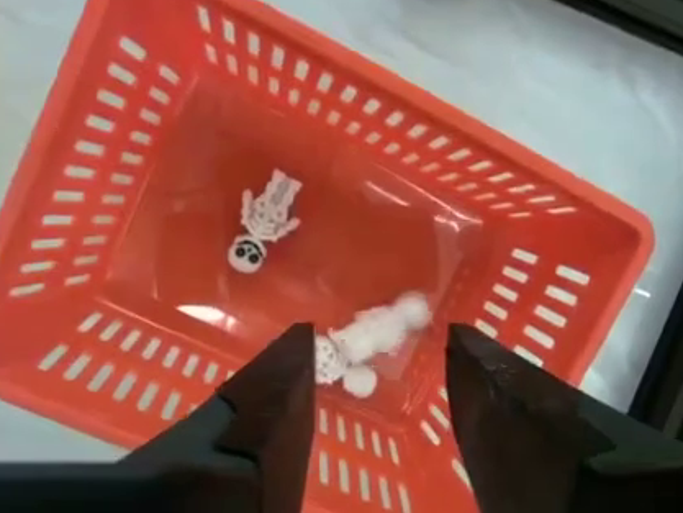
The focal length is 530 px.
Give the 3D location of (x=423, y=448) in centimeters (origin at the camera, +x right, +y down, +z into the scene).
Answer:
(2.9, 6.8, 18.7)

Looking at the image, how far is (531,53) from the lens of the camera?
7.37 inches

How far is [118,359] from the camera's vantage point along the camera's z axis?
0.552 feet

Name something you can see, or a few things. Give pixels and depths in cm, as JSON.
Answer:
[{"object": "orange basket", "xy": [115, 218], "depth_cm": 16.7}, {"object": "white skeleton trinket", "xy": [262, 220], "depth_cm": 17.3}]

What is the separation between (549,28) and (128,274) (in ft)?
0.551

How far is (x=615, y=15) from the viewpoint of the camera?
0.185 meters

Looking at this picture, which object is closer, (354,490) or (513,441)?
(513,441)

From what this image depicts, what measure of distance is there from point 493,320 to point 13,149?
0.558 feet

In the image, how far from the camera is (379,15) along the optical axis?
181 millimetres

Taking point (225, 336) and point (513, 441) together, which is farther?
point (225, 336)

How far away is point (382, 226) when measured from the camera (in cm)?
18.5

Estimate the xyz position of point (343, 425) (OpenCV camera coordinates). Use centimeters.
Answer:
(0.1, 6.0, 18.9)

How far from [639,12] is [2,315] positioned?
0.214m

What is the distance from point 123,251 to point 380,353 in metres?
0.092

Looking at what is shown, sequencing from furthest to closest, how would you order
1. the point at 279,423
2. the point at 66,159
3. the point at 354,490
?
the point at 354,490
the point at 66,159
the point at 279,423

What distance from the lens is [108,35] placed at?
12.1cm

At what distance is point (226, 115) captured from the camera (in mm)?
174

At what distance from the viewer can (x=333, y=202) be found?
0.182 metres
